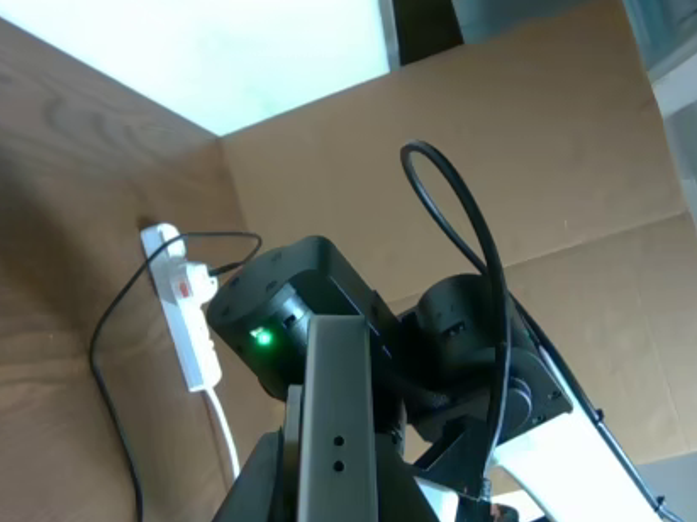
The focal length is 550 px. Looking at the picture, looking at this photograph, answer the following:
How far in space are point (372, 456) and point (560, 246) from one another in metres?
0.991

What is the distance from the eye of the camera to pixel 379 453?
83 millimetres

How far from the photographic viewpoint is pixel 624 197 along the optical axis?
38.00 inches

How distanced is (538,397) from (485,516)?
0.351 ft

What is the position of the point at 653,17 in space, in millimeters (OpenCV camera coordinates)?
(1706, -1360, 3095)

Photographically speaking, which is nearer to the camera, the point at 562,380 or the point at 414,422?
the point at 414,422

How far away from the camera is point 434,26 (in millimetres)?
1020

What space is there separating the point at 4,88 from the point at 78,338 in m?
0.239

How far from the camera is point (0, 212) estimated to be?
44.5cm

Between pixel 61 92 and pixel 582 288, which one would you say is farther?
pixel 582 288

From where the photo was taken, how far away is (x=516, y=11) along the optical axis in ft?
3.433

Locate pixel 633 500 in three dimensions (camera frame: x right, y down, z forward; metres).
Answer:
(0.170, 0.143, 0.326)

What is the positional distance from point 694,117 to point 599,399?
2750mm

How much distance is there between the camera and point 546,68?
97.9cm

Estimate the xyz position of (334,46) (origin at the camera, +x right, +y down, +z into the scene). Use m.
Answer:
(-0.021, -0.335, 0.864)

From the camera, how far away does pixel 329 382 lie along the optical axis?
0.081 metres

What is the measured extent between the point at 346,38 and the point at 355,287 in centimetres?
66.8

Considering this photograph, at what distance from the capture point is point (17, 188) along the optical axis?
47.5 centimetres

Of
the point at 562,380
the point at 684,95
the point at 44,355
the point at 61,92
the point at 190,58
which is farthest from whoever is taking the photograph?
the point at 684,95

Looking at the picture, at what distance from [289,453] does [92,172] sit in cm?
60.1

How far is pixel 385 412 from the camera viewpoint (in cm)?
26.8

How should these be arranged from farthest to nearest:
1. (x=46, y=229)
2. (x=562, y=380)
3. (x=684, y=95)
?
(x=684, y=95)
(x=46, y=229)
(x=562, y=380)

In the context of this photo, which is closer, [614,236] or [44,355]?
[44,355]
